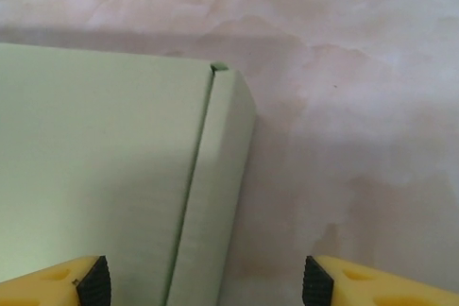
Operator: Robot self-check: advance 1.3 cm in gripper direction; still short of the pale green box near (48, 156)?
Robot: yep
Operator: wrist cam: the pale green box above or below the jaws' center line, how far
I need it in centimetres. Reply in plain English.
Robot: Go 1.8 cm up.
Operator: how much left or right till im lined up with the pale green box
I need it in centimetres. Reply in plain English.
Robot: My estimate is 4.8 cm left.
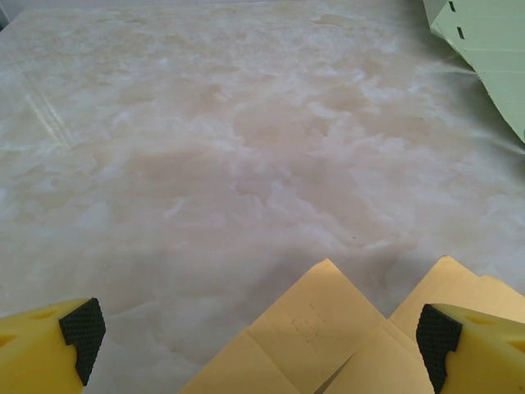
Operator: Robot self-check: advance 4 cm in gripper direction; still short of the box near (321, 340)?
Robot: nope
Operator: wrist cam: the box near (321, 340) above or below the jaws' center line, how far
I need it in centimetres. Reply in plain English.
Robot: Go 3.5 cm down.
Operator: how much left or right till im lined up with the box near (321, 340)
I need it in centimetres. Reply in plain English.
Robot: My estimate is 2.5 cm right.
